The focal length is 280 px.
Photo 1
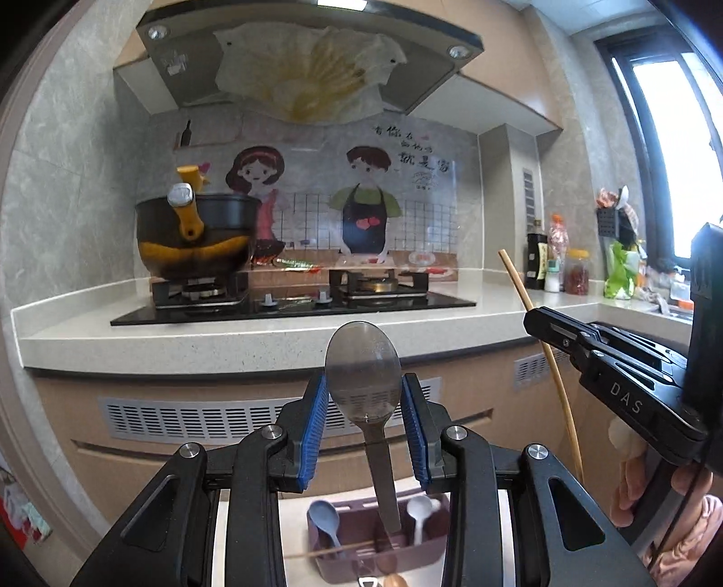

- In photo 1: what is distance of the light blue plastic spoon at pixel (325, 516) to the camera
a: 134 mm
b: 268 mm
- b
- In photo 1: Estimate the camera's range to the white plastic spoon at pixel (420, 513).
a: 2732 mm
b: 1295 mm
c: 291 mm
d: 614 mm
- c
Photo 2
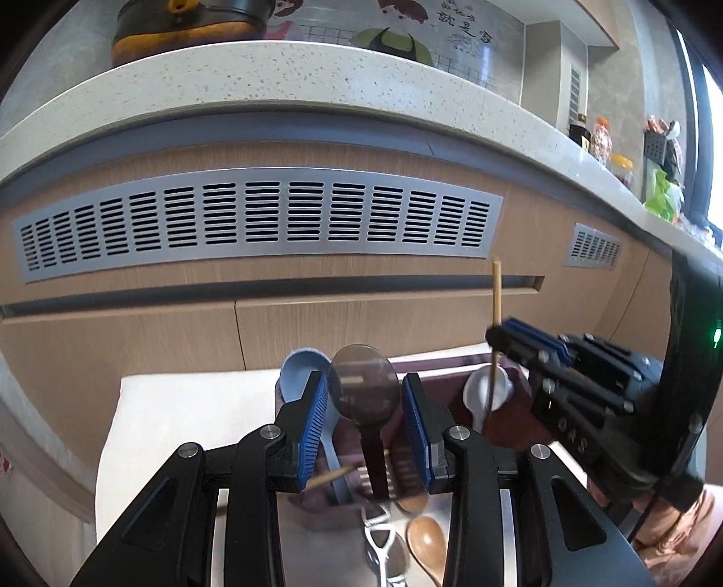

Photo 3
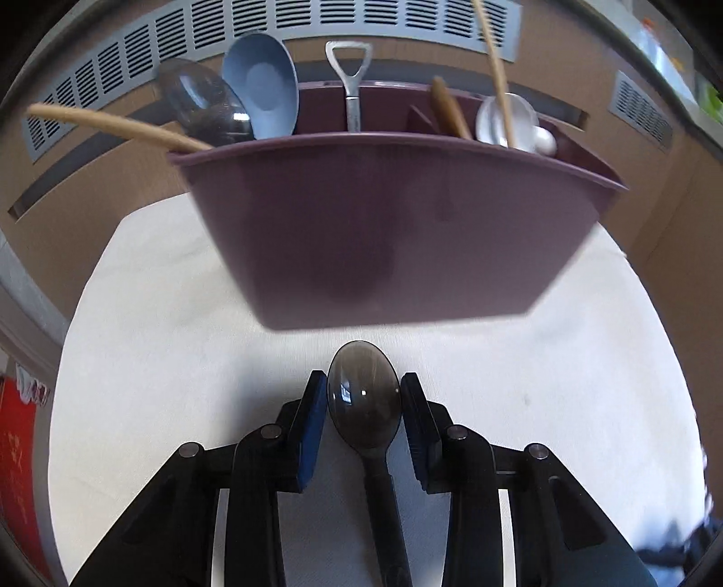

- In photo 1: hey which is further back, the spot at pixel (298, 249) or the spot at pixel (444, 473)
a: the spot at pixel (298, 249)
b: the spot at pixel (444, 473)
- a
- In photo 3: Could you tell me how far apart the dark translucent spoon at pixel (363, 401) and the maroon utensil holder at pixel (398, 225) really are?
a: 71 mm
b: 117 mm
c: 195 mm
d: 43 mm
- a
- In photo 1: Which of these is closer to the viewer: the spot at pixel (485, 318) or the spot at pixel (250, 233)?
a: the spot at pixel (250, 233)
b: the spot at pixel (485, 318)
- b
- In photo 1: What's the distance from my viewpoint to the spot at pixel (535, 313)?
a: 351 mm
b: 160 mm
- b
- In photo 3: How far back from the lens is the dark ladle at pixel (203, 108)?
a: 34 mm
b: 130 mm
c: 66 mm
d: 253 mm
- c
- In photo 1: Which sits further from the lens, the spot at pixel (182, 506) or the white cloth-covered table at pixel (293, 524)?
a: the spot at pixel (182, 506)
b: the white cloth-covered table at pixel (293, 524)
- b
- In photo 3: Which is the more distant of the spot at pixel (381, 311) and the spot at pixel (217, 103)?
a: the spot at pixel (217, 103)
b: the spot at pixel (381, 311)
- b
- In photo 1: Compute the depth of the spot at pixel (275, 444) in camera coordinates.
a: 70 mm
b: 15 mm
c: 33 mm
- a
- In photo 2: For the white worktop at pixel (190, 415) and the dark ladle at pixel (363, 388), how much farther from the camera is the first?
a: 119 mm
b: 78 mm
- a
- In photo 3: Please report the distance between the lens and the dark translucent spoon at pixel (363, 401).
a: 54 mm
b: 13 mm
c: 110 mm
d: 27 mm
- c
